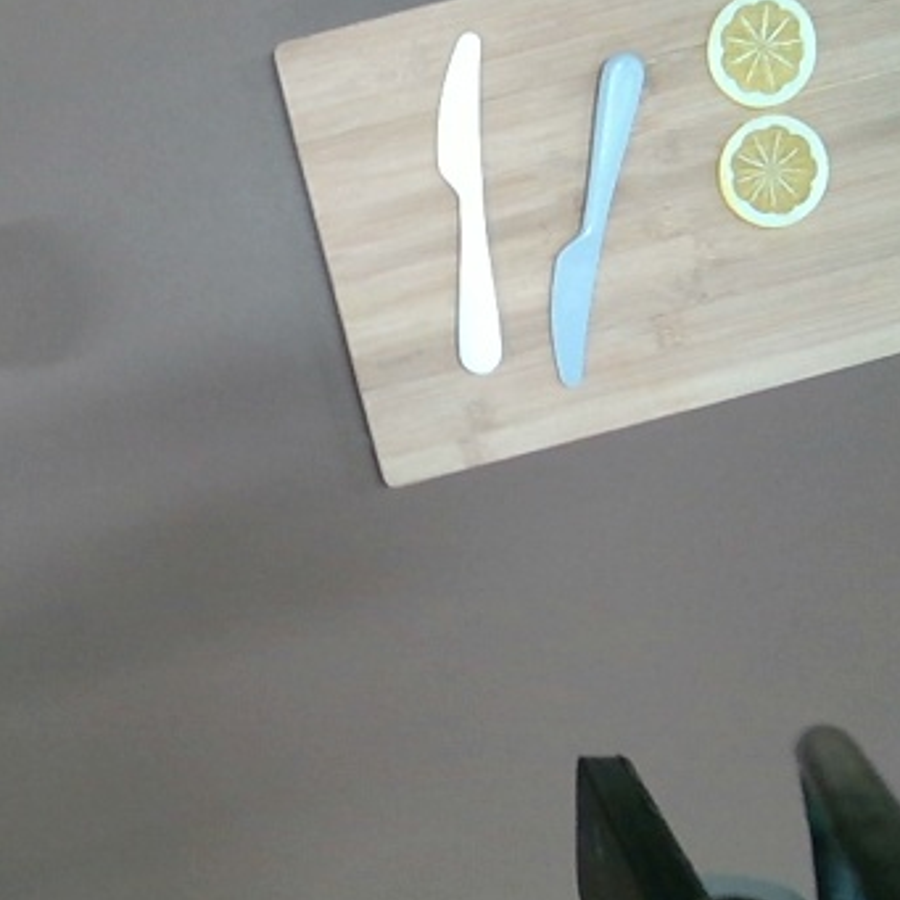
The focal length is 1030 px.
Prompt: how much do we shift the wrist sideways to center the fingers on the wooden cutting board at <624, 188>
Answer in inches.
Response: Right: 6.4 in

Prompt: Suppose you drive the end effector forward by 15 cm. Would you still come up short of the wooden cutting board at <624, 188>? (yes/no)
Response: Yes

